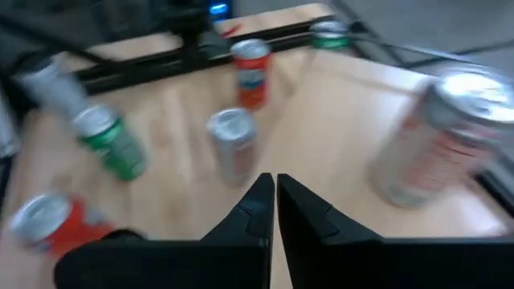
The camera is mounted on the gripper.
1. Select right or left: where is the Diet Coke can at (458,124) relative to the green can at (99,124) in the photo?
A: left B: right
B
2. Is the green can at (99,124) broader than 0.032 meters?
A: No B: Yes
B
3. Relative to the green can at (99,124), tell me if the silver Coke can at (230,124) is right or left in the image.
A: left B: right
B
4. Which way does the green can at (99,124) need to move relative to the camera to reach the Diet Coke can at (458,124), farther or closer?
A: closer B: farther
A
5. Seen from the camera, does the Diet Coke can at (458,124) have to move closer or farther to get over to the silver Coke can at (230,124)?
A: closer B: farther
B
